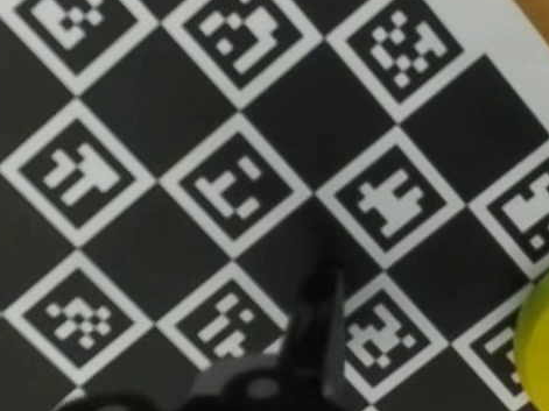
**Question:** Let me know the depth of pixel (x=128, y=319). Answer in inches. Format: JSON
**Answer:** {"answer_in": 6.6}

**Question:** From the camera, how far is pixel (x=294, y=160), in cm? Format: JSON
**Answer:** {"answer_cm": 15.6}

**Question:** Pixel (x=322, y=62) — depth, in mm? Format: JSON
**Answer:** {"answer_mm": 150}

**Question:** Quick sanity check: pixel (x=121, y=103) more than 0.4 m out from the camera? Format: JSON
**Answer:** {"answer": false}

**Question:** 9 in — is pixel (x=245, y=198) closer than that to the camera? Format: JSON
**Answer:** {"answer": true}

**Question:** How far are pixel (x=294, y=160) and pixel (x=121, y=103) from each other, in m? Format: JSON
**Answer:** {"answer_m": 0.032}

